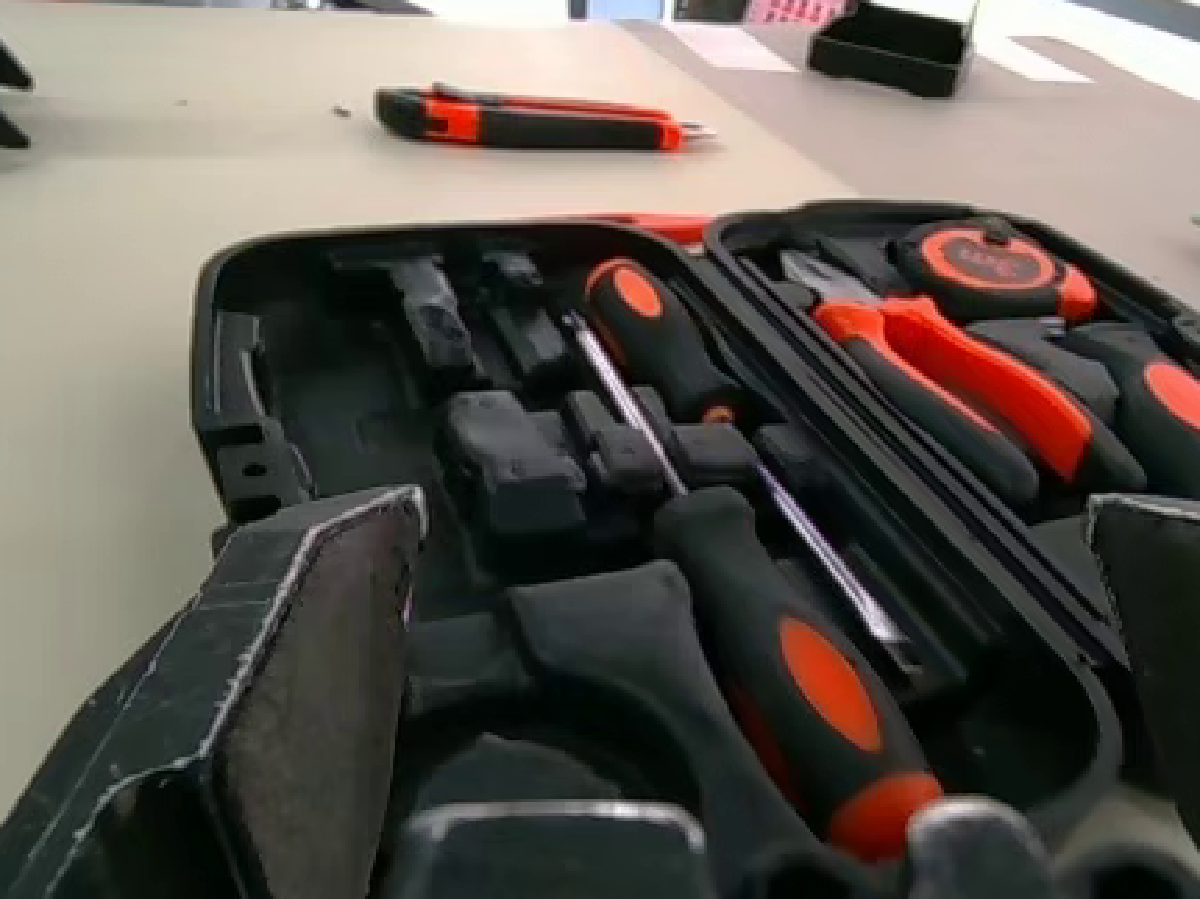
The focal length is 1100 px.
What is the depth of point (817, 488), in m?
0.26
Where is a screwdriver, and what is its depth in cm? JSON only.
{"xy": [819, 713], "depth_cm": 18.8}
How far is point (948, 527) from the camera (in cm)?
23.5
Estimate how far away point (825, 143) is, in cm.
57.5
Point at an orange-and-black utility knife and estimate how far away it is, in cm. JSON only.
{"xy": [424, 115], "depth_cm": 47.9}
